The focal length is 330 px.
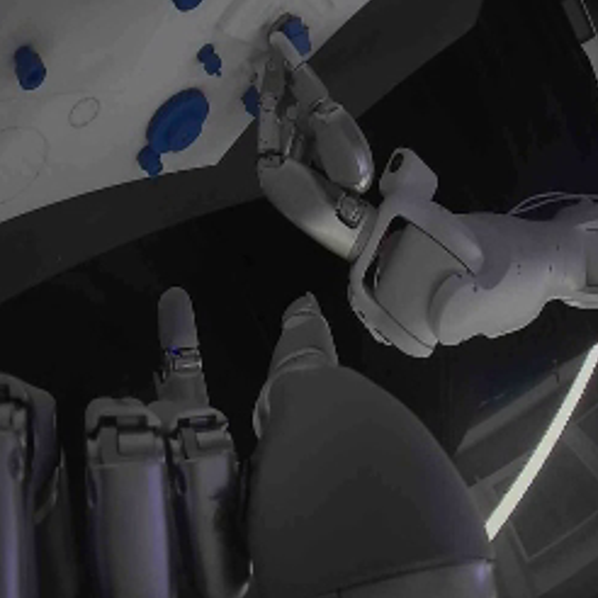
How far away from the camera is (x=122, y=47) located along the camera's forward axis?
0.501 feet

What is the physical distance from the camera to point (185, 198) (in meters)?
0.482

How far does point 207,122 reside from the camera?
13.14 inches

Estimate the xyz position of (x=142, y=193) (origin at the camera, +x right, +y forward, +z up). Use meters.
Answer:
(-0.183, 0.358, 0.107)

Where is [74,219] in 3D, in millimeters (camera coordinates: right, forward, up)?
(-226, 284, 74)

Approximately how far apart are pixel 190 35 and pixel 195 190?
29.6cm

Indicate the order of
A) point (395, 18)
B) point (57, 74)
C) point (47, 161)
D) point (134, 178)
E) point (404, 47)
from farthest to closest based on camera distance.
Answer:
1. point (404, 47)
2. point (395, 18)
3. point (134, 178)
4. point (47, 161)
5. point (57, 74)

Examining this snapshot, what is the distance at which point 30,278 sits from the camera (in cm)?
29.1

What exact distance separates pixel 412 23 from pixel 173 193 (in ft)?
1.340

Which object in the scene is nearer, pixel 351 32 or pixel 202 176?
pixel 351 32

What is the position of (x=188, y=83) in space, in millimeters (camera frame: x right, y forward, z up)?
(-89, 253, 152)

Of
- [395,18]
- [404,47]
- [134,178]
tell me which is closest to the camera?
[134,178]

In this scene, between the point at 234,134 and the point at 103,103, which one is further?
the point at 234,134

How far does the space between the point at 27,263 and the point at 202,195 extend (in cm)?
30.5

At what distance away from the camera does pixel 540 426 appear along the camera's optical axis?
2.092 m

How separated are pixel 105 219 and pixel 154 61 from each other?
19.6 centimetres

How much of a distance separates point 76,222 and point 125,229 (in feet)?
0.376

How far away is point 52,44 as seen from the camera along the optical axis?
11.4cm

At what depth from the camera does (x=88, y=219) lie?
0.307 metres

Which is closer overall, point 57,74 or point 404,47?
point 57,74

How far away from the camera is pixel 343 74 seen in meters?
0.471

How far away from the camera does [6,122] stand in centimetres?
13.4

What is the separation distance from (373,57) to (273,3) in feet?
1.021
